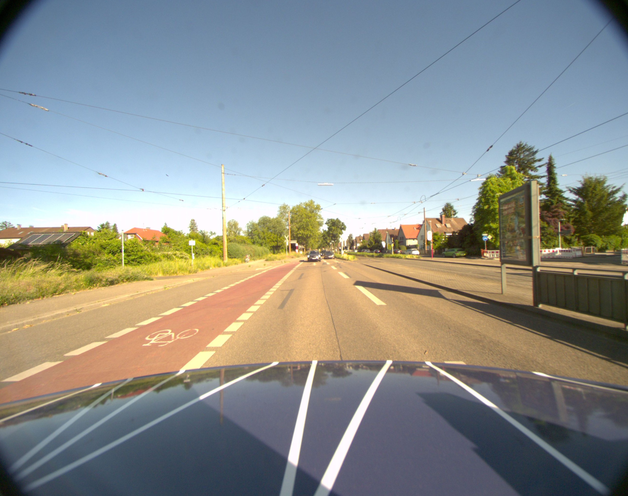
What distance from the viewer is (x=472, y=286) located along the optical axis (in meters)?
8.38

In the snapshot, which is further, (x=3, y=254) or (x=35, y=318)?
(x=3, y=254)

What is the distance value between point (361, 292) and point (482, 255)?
30690 millimetres

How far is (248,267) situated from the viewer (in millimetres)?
21615

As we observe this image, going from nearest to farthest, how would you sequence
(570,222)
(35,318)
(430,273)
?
(35,318) → (430,273) → (570,222)

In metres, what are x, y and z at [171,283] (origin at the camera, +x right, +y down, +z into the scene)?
(-7.47, 1.70, 11.46)

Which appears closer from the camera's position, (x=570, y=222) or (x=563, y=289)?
(x=563, y=289)

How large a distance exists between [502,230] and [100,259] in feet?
70.5

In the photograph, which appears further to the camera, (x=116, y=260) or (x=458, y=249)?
(x=458, y=249)

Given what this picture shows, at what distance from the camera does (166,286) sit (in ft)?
34.4

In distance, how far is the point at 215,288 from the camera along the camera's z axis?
33.0ft

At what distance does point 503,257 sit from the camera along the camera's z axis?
6.21m

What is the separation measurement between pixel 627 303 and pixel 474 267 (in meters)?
15.3

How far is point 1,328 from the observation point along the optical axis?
16.5ft

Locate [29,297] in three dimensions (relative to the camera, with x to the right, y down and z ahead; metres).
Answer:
(-8.79, 1.45, 6.79)

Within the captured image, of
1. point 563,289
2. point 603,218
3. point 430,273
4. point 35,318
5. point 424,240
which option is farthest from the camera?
point 424,240

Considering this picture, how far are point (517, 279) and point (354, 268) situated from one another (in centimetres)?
1020

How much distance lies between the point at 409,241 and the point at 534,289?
73772 millimetres

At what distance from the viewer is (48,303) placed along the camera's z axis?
7.20 metres

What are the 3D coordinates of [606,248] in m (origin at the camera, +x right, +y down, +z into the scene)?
(45.61, -0.36, 34.55)

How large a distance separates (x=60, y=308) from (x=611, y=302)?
13081 mm

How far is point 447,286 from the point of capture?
8.75 meters

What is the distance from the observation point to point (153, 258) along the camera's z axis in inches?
716
